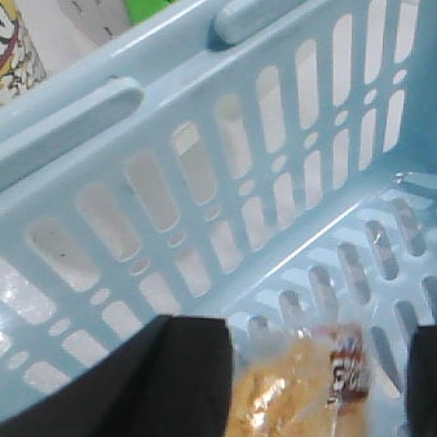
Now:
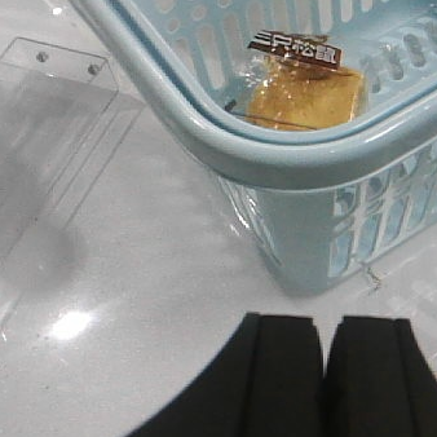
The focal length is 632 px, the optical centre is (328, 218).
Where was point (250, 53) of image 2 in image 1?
hidden
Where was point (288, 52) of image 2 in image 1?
hidden
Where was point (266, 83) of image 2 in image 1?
hidden
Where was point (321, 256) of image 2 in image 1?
out of view
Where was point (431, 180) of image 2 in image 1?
out of view
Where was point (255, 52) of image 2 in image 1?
hidden
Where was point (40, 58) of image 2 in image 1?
out of view
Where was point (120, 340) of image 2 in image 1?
out of view
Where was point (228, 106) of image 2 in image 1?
out of view
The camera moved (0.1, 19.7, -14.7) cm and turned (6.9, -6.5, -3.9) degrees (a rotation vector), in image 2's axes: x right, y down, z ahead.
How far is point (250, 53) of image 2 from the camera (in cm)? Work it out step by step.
In image 1: hidden, so can't triangulate
Estimated depth ≈ 41.5 cm
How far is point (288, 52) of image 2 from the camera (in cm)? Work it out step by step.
In image 1: hidden, so can't triangulate
Estimated depth ≈ 41.2 cm
